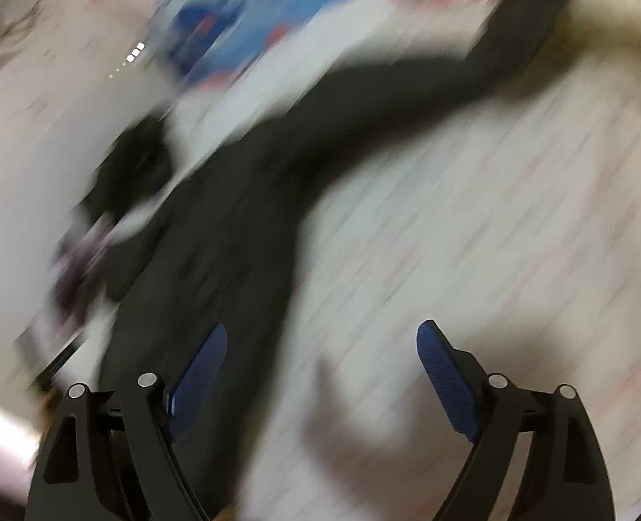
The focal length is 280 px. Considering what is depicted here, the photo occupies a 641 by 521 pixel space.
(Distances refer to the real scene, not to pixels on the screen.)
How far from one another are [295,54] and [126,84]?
1108mm

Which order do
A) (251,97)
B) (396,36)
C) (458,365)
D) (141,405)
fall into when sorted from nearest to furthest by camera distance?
1. (141,405)
2. (458,365)
3. (396,36)
4. (251,97)

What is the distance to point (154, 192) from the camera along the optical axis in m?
0.79

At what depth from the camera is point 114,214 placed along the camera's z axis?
79.8cm

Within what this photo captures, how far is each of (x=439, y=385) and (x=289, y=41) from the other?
2.952 ft

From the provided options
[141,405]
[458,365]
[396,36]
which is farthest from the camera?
[396,36]

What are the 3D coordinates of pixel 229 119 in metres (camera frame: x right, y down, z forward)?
(-0.266, -0.408, 0.696)

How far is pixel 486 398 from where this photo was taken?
64 millimetres

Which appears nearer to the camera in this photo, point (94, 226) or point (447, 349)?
point (447, 349)

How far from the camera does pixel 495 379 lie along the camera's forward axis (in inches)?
2.77

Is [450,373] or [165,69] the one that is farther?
[165,69]

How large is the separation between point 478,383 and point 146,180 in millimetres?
1022

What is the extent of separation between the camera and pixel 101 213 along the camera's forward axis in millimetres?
757

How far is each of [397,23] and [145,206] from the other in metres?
0.94

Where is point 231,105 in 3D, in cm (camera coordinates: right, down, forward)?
(-27.7, -47.7, 72.3)

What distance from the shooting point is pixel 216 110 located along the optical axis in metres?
0.79

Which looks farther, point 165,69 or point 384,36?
point 165,69

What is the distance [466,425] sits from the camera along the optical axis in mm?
64

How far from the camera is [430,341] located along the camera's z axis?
103 millimetres

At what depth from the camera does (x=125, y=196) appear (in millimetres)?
802

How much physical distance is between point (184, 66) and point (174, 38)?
0.538 ft

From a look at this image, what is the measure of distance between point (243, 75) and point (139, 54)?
66.3 centimetres

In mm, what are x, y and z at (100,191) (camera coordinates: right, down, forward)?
(-798, -240, 738)
